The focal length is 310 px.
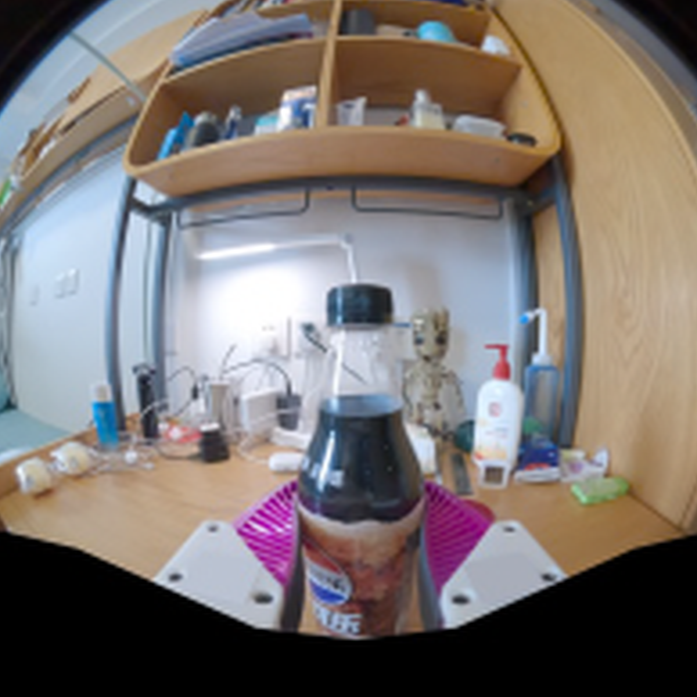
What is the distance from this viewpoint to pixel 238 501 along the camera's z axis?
1.188 feet

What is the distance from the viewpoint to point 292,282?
679 millimetres

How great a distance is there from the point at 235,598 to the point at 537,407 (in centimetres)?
55.3

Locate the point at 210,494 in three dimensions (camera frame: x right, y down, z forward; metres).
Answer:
(-0.193, 0.200, 0.371)

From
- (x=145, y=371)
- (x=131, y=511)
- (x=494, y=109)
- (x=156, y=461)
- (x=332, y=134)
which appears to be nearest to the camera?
(x=131, y=511)

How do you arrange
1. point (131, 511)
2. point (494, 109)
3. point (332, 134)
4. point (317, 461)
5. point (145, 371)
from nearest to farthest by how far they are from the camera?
point (317, 461) → point (131, 511) → point (332, 134) → point (145, 371) → point (494, 109)

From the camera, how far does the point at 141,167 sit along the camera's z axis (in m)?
0.42

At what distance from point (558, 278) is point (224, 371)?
0.76 m

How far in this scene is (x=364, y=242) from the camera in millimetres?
670

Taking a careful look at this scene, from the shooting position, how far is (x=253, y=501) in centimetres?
36.6

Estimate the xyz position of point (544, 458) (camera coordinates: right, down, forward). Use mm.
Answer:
(309, 173, 404)

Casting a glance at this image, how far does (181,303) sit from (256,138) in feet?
1.51

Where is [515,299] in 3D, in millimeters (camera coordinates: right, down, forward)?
(386, -114, 650)

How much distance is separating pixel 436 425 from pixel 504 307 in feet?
1.09

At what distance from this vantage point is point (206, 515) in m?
0.32

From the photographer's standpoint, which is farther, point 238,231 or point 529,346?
point 238,231

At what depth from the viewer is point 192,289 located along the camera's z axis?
695 millimetres

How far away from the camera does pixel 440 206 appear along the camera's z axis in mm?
649

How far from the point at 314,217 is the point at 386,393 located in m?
0.65

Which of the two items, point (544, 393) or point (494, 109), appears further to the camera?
point (494, 109)

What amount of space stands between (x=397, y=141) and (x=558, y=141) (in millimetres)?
301

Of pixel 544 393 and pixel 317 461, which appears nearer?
pixel 317 461

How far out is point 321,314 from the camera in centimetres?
67.9
